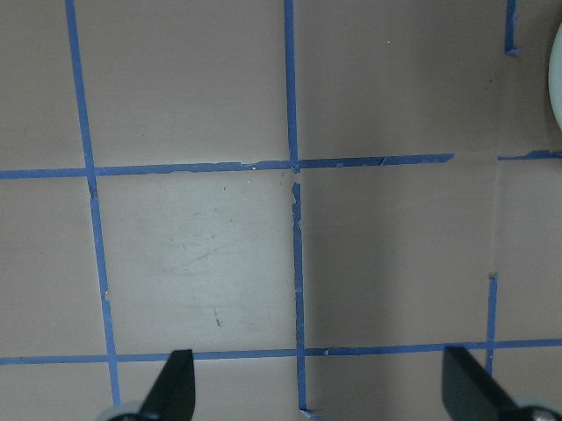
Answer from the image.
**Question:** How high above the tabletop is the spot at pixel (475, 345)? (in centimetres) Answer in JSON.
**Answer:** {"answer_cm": 0.0}

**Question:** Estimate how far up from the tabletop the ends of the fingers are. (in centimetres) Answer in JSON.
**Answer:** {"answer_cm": 32.9}

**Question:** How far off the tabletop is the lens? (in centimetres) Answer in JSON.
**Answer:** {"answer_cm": 47.6}

